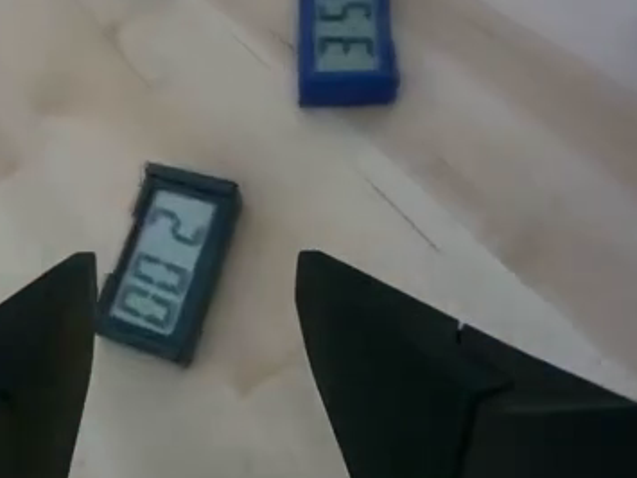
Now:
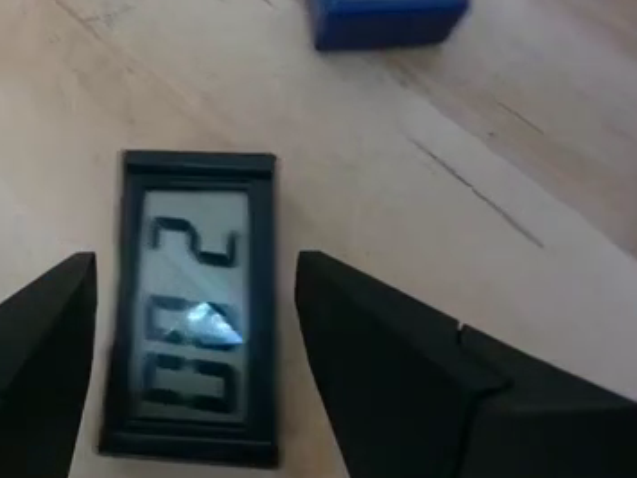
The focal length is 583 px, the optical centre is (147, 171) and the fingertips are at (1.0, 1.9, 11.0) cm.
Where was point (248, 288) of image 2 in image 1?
[197, 261]
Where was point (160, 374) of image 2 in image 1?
[134, 298]
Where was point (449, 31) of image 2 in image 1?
[394, 96]
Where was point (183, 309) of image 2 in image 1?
[157, 264]
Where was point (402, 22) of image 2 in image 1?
[357, 90]
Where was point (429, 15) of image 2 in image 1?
[375, 85]
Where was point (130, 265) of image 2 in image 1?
[135, 230]
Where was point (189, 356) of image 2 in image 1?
[152, 292]
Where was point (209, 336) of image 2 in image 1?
[167, 283]
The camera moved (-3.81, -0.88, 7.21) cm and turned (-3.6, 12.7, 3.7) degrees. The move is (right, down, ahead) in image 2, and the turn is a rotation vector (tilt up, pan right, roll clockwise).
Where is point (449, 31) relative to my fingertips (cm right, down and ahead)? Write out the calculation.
Match in image 1: (394, 96)
Lens distortion: small
Without the rotation = (394, 96) rotated by (3.6, -12.7, -3.7) degrees = (248, 53)
Parallax in x = 248 - 449 = -201 px
Pixels from centre = 248 - 147 = 101 px
Depth = (focal length * move right - pixels from centre * move ahead) / parallax = (583 * (-3.81) - 101 * 7.21) / (-201) = (-2221.23 - 728.21) / (-201) = -2949.44 / (-201) = 14.7 cm
Right of the camera = (x - centre x) * depth / focal length = (449 - 147) * 14.7 / 583 = 7.6 cm
Down from the camera = (y - centre y) * depth / focal length = (31 - 171) * 14.7 / 583 = -3.5 cm
Offset = (right, down, depth) - fingertips = (7.6, -3.5, 14.7) - (1.0, 1.9, 11.0) = (6.6, -5.4, 3.7) cm
Between the fingers? no
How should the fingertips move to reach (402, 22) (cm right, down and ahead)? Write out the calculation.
Match in image 1: (357, 90)
Lens distortion: small
Without the rotation = (357, 90) rotated by (3.6, -12.7, -3.7) degrees = (215, 48)
Parallax in x = 215 - 402 = -187 px
Pixels from centre = 215 - 147 = 68 px
Depth = (focal length * move right - pixels from centre * move ahead) / parallax = (583 * (-3.81) - 68 * 7.21) / (-187) = (-2221.23 - 490.28) / (-187) = -2711.51 / (-187) = 14.5 cm
Right of the camera = (x - centre x) * depth / focal length = (402 - 147) * 14.5 / 583 = 6.3 cm
Down from the camera = (y - centre y) * depth / focal length = (22 - 171) * 14.5 / 583 = -3.7 cm
Offset = (right, down, depth) - fingertips = (6.3, -3.7, 14.5) - (1.0, 1.9, 11.0) = (5.3, -5.6, 3.5) cm
Between the fingers? no
